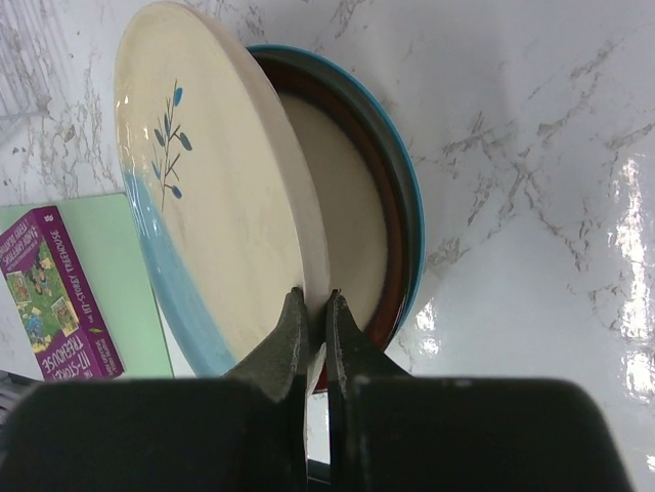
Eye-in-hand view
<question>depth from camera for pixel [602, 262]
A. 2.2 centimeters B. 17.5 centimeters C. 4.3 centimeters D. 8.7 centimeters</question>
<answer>B</answer>
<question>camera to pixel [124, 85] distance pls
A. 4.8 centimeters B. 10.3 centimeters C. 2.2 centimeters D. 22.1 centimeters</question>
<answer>D</answer>
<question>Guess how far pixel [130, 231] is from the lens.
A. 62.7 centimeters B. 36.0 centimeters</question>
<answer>B</answer>
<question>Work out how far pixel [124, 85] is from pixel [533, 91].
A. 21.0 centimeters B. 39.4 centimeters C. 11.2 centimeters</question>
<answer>A</answer>
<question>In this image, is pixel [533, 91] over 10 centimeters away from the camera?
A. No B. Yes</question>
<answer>B</answer>
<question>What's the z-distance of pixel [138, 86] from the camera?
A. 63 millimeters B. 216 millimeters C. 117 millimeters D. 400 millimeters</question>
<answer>B</answer>
